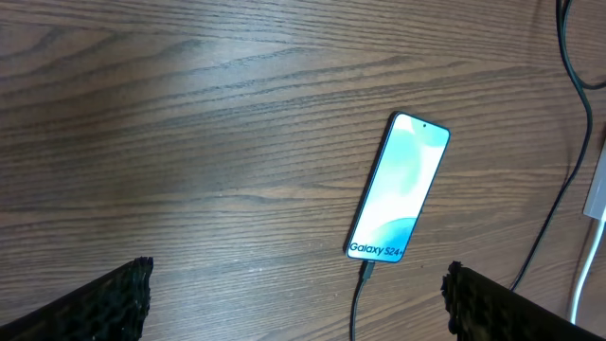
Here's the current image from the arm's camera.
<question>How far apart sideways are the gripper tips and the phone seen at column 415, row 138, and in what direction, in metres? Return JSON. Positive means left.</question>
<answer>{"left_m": -0.112}</answer>
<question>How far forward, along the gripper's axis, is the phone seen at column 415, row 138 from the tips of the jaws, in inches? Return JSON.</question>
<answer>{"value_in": 8.7}</answer>
